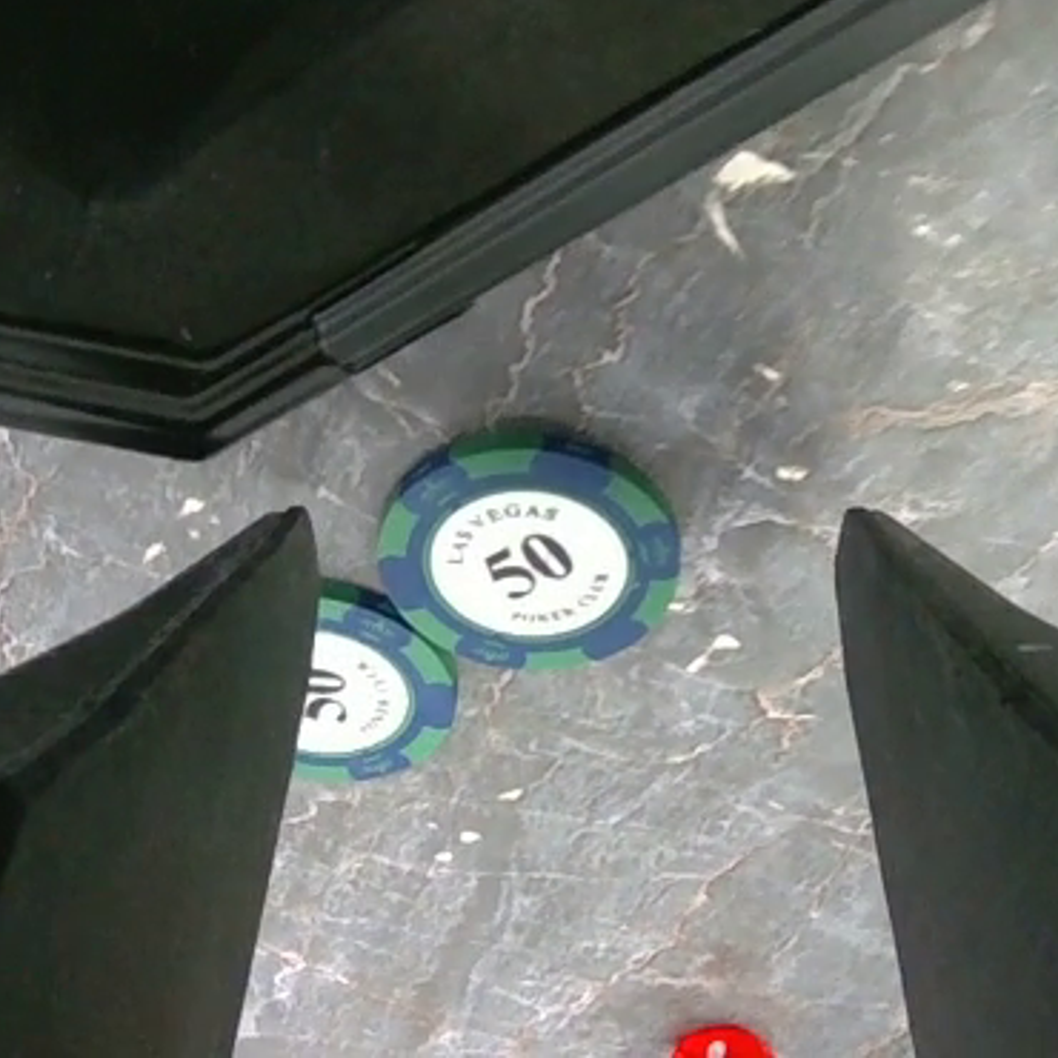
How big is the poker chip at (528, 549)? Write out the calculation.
Physical span ≈ 3.9 cm
Endpoints: (378, 549), (679, 549)
Span in pixels = 679 − 378 = 301 px
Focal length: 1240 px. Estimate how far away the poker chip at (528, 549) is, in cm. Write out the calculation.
Distance from the camera = focal length × physical span ÷ span in pixels = 1240 × 3.9 ÷ 301 = 16.1 cm
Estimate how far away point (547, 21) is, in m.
0.072
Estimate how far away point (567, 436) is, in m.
0.154
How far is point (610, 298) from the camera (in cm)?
14.3
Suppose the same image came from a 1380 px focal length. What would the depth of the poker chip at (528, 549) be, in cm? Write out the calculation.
Distance from the camera = focal length × physical span ÷ span in pixels = 1380 × 3.9 ÷ 301 = 17.9 cm
